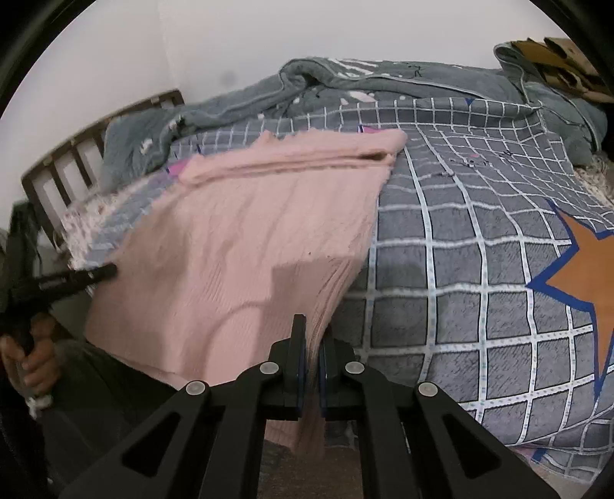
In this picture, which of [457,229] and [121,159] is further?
[121,159]

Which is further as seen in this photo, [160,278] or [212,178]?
[212,178]

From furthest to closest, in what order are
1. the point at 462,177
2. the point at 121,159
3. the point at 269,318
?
1. the point at 121,159
2. the point at 462,177
3. the point at 269,318

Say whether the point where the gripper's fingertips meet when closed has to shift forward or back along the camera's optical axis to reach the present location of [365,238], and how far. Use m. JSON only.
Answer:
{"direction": "forward", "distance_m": 0.037}

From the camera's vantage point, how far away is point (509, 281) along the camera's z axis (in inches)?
4.81

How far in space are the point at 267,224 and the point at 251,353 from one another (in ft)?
0.389

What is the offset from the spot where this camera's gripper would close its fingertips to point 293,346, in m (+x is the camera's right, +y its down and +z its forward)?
(-0.008, -0.002, -0.037)

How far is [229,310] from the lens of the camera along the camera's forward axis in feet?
0.544

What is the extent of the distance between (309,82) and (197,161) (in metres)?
0.375

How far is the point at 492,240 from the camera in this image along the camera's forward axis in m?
0.140

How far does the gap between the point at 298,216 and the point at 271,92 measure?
54.7 cm

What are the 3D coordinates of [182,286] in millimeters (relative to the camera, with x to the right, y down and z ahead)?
(-115, 23, 188)

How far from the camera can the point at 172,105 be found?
940 mm

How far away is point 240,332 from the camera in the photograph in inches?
5.98

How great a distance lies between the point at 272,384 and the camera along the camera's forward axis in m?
0.075

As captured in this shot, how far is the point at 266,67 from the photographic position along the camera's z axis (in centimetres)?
78.1

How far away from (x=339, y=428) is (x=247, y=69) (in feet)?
4.085

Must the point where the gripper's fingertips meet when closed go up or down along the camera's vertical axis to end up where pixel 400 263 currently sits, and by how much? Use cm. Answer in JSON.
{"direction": "up", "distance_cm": 3.5}

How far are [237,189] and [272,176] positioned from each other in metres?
0.046

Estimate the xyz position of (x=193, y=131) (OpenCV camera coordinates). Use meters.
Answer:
(-0.371, -0.409, 0.594)

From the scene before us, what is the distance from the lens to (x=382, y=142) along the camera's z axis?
0.280 metres

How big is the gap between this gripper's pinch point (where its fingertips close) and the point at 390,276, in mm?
63

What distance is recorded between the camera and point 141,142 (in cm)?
64.0

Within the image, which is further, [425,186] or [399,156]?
[399,156]

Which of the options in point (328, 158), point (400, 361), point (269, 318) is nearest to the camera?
point (400, 361)

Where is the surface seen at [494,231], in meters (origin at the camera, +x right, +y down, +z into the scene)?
(0.143, -0.023, 0.143)

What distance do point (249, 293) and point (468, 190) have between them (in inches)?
8.35
